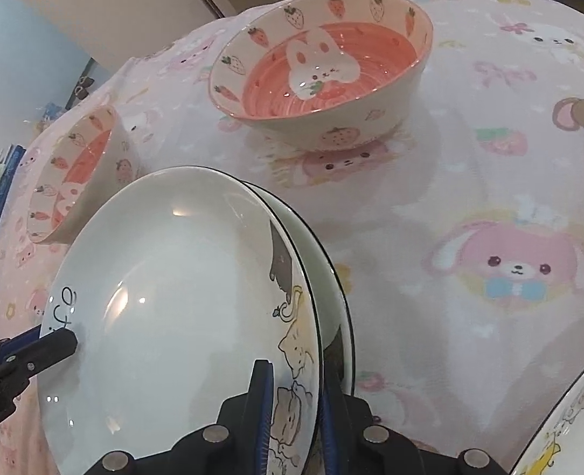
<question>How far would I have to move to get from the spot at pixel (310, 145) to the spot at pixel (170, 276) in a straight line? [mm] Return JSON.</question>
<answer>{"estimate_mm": 103}</answer>
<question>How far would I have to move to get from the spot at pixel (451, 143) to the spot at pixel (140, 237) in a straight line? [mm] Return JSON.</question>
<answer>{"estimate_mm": 188}</answer>
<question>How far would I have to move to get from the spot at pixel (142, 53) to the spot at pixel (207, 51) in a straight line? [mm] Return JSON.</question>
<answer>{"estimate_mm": 1607}</answer>
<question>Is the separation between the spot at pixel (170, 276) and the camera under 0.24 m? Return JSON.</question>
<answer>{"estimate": true}</answer>
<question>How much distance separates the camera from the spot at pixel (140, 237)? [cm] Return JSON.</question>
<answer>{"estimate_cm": 18.7}</answer>
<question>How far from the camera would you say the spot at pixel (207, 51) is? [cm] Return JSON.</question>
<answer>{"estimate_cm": 30.1}</answer>
